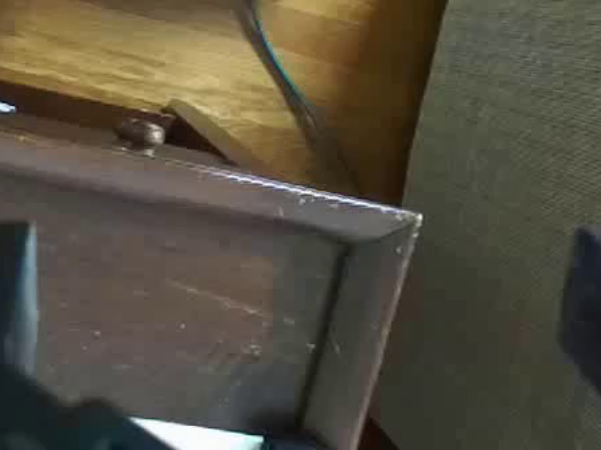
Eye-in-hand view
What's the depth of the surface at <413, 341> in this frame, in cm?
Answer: It's about 123.2 centimetres away.
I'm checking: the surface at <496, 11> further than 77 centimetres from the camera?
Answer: Yes
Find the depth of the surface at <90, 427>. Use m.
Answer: Its depth is about 0.095 metres.
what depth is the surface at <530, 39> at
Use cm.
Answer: Roughly 109.6 centimetres from the viewpoint.
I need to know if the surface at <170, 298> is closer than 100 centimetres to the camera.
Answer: Yes
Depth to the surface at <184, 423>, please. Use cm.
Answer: Maybe 64.6 centimetres.
